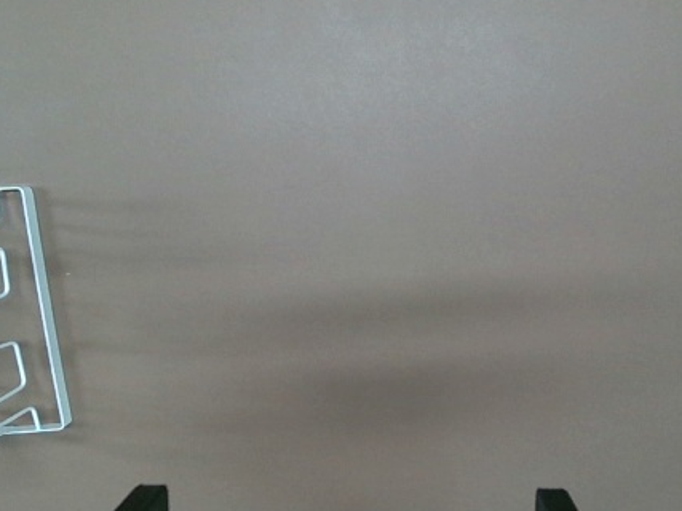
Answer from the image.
- What is the distance between the rack @ (47, 304) and the spot at pixel (7, 277), measured point to point? Tell me briefly.
- ~4.3 centimetres
- what depth is the spot at pixel (19, 160) at
Tell me briefly.
- I'd estimate 57.0 centimetres.
- How far does the camera sit from the rack @ (47, 304)? Tell me briefly.
- It's roughly 58.9 centimetres from the lens.
- please estimate depth for the spot at pixel (333, 278)
Tell me briefly.
- It's roughly 55.6 centimetres from the lens.
- What distance separates the spot at pixel (371, 85) from the camera? Tell me briefly.
- It's roughly 52.5 centimetres from the lens.
- How far back from the lens is the spot at pixel (7, 277)? Tell me briefly.
- It's roughly 58.8 centimetres from the lens.
- What is the depth value of the spot at pixel (69, 64)? Tell me briefly.
- About 55.1 centimetres from the camera.
